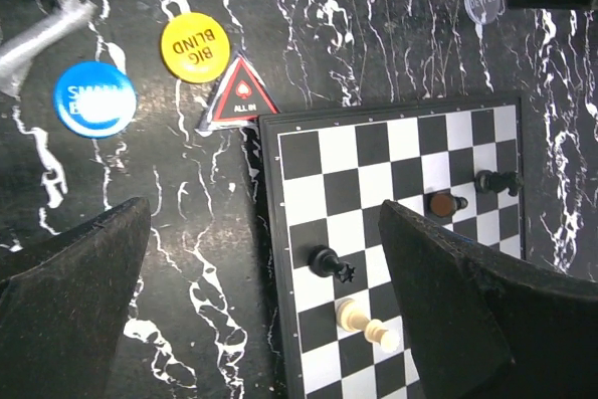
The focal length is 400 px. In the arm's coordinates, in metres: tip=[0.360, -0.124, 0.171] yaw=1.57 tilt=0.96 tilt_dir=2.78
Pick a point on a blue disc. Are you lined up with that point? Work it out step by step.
Blue disc: pixel (93, 96)
Spot straight below the gripper: (172, 184)
Offset right in the picture ≈ -0.054 m
Offset up in the picture ≈ 0.059 m
Picture right, in the arm's axes = (cos(yaw), sin(yaw)) = (cos(1.57), sin(1.57)) = (0.001, 1.000)
Picture up, in the arm's axes = (-sin(yaw), cos(yaw)) = (-1.000, 0.001)
Move = offset right × picture right + offset up × picture up = -0.054 × (0.001, 1.000) + 0.059 × (-1.000, 0.001) = (-0.059, -0.054) m
Goal = tip + move = (0.360, -0.124) + (-0.059, -0.054) = (0.301, -0.178) m
Length of the move = √((-0.059)² + (-0.054)²) = 0.080 m
Lined up (within 0.02 m)? 0.080 ≥ 0.02, so no
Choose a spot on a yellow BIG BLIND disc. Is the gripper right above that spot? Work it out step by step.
Yellow BIG BLIND disc: pixel (194, 42)
Spot straight below the gripper: (172, 184)
Offset right in the picture ≈ 0.013 m
Offset up in the picture ≈ 0.102 m
Picture right, in the arm's axes = (cos(yaw), sin(yaw)) = (cos(1.57), sin(1.57)) = (0.001, 1.000)
Picture up, in the arm's axes = (-sin(yaw), cos(yaw)) = (-1.000, 0.001)
Move = offset right × picture right + offset up × picture up = 0.013 × (0.001, 1.000) + 0.102 × (-1.000, 0.001) = (-0.102, 0.013) m
Goal = tip + move = (0.360, -0.124) + (-0.102, 0.013) = (0.258, -0.111) m
Length of the move = √((-0.102)² + 0.013²) = 0.103 m
Lined up (within 0.02 m)? 0.103 ≥ 0.02, so no
